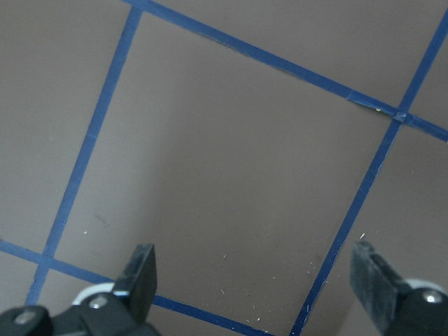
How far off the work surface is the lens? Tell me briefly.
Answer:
It's 11.2 inches up.
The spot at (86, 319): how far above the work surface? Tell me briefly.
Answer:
Its height is 8.0 inches.
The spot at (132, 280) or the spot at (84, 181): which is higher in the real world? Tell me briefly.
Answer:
It's the spot at (132, 280).
